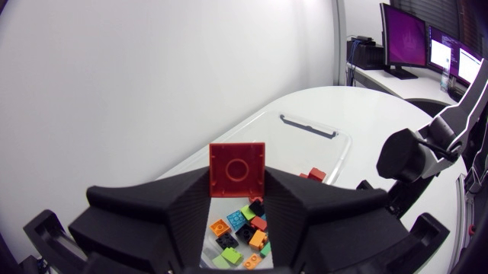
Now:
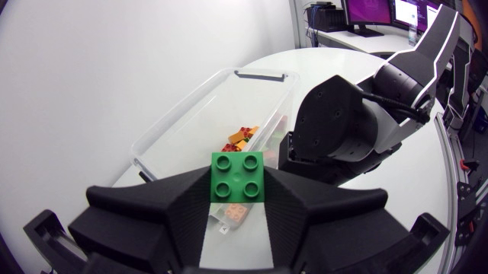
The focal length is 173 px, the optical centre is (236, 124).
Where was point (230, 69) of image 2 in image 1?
[275, 112]
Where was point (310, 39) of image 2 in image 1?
[346, 75]
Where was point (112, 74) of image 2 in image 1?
[142, 87]
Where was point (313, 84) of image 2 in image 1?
[350, 131]
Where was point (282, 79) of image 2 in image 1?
[332, 136]
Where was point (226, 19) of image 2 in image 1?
[270, 45]
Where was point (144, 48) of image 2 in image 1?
[181, 65]
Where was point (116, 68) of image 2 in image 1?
[147, 81]
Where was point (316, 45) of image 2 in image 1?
[352, 81]
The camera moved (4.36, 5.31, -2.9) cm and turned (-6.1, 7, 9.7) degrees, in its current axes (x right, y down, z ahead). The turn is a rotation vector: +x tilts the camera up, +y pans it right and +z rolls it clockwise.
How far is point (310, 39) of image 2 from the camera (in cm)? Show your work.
Match in image 1: (346, 75)
Lens distortion: too large to triangulate
Estimated depth ≈ 132.0 cm
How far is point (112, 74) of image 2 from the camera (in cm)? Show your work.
Match in image 1: (142, 87)
Lens distortion: too large to triangulate
Estimated depth ≈ 38.1 cm
